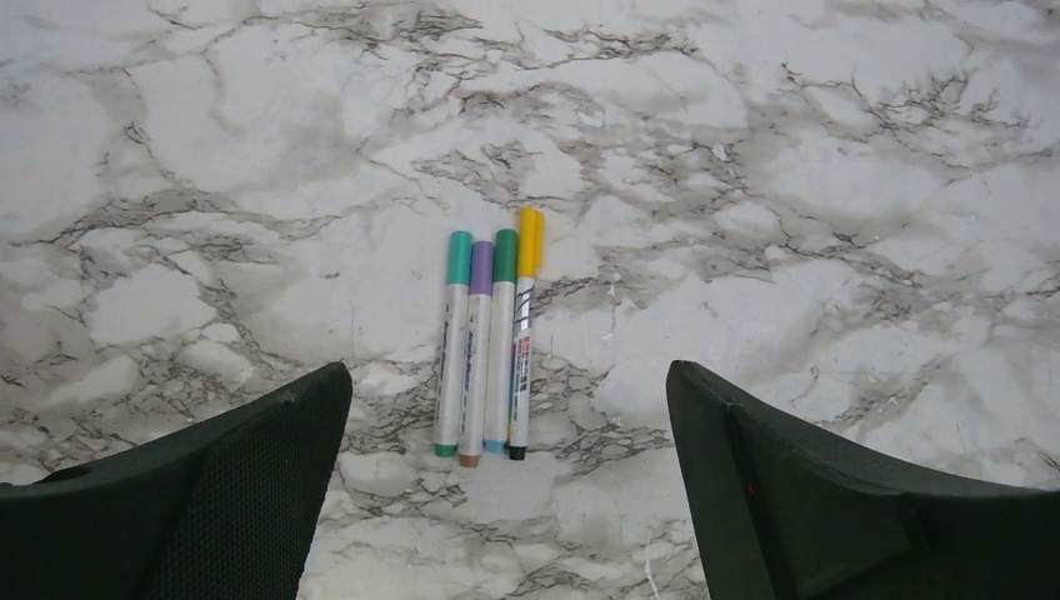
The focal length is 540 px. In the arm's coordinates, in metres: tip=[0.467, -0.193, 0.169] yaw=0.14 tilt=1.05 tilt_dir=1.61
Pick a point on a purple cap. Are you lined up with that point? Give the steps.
Purple cap: pixel (484, 246)
Spot straight below the gripper: (471, 386)
Gap right in the image ≈ 0.005 m
Gap up in the image ≈ 0.077 m
Image right, in the arm's axes = (cos(yaw), sin(yaw)) = (cos(0.14), sin(0.14)) = (0.990, 0.140)
Image up, in the arm's axes = (-sin(yaw), cos(yaw)) = (-0.140, 0.990)
Move = gap right × image right + gap up × image up = 0.005 × (0.990, 0.140) + 0.077 × (-0.140, 0.990) = (-0.006, 0.077) m
Goal = tip + move = (0.467, -0.193) + (-0.006, 0.077) = (0.461, -0.116) m
Length of the move = √((-0.006)² + 0.077²) = 0.077 m
Lined up (within 0.02 m)? 0.077 ≥ 0.02, so no
